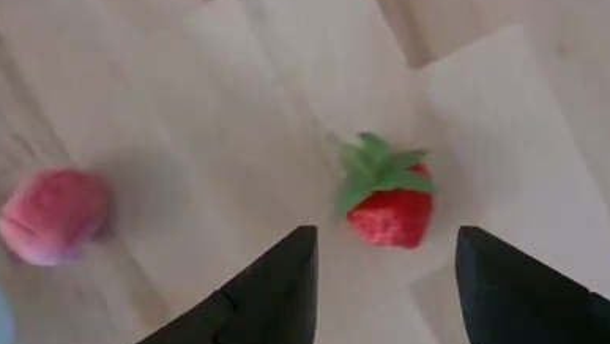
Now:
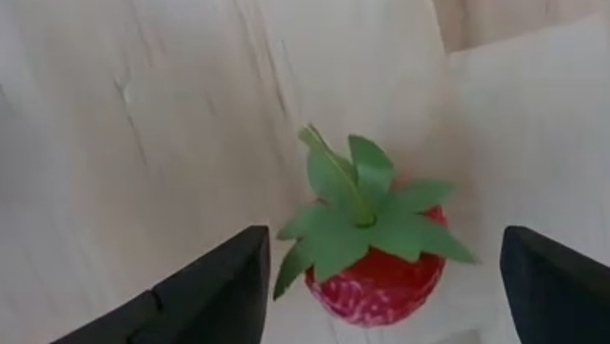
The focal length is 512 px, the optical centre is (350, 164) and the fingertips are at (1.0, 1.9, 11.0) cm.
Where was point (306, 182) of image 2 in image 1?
[340, 168]
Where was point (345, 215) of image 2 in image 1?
[362, 179]
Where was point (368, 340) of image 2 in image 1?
[403, 264]
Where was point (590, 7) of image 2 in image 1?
[505, 16]
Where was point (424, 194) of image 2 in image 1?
[409, 158]
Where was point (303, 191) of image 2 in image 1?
[339, 174]
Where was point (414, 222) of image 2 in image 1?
[405, 175]
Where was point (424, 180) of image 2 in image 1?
[410, 150]
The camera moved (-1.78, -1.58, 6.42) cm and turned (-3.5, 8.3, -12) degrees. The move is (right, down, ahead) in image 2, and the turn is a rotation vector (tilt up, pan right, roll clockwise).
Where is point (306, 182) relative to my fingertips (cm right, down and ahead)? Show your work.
In image 1: (340, 168)
Lens distortion: small
Without the rotation = (340, 168) rotated by (3.5, -8.3, 12) degrees = (268, 127)
Disparity in y = 127 - 182 = -55 px
Pixels from centre = 127 - 164 = -37 px
Depth = (focal length · move down - pixels from centre · move ahead) / disparity = (512 · (-1.58) - (-37) · 6.42) / (-55) = (-808.96 - (-237.54)) / (-55) = -571.42 / (-55) = 10.4 cm
Right of the camera = (x - centre x) · depth / focal length = (306 - 350) · 10.4 / 512 = -0.9 cm
Down from the camera = (y - centre y) · depth / focal length = (182 - 164) · 10.4 / 512 = 0.4 cm
Offset = (right, down, depth) - fingertips = (-0.9, 0.4, 10.4) - (1.0, 1.9, 11.0) = (-1.9, -1.5, -0.6) cm
Is that point where the fingertips would close? maybe
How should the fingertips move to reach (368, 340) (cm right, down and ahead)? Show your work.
In image 1: (403, 264)
Lens distortion: small
Without the rotation = (403, 264) rotated by (3.5, -8.3, 12) degrees = (311, 233)
Disparity in y = 233 - 340 = -107 px
Pixels from centre = 233 - 164 = 69 px
Depth = (focal length · move down - pixels from centre · move ahead) / disparity = (512 · (-1.58) - 69 · 6.42) / (-107) = (-808.96 - 442.98) / (-107) = -1251.94 / (-107) = 11.7 cm
Right of the camera = (x - centre x) · depth / focal length = (368 - 350) · 11.7 / 512 = 0.4 cm
Down from the camera = (y - centre y) · depth / focal length = (340 - 164) · 11.7 / 512 = 4.0 cm
Offset = (right, down, depth) - fingertips = (0.4, 4.0, 11.7) - (1.0, 1.9, 11.0) = (-0.6, 2.1, 0.7) cm
Is that point where the fingertips would close? no
